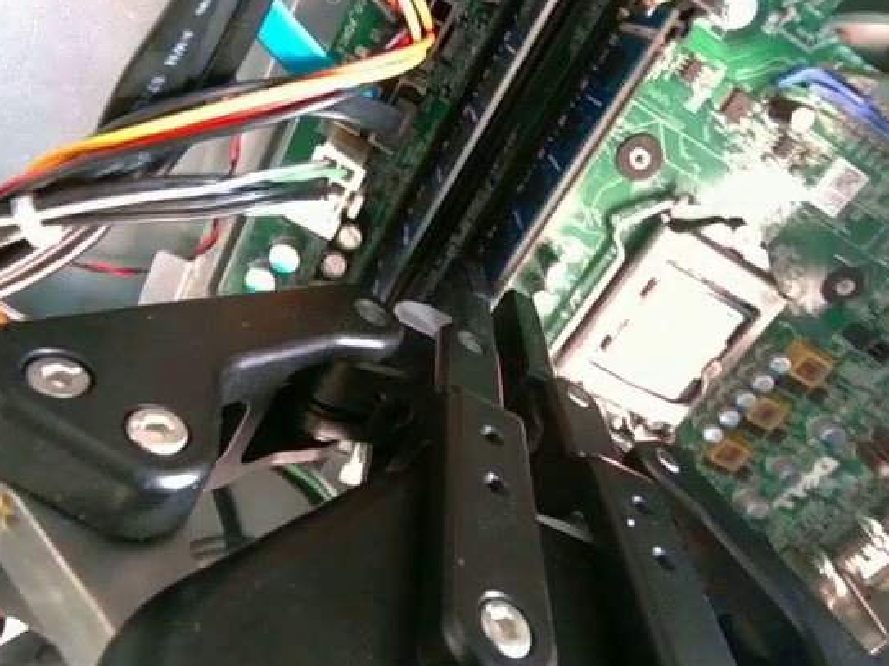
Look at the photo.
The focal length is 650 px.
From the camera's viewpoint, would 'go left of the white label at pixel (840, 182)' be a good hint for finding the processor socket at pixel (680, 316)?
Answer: yes
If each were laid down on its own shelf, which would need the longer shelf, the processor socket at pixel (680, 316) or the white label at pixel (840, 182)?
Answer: the processor socket
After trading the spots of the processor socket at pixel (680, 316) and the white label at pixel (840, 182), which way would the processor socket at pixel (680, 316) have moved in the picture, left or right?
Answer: right
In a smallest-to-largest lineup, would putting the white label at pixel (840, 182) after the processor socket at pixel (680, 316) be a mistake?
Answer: yes
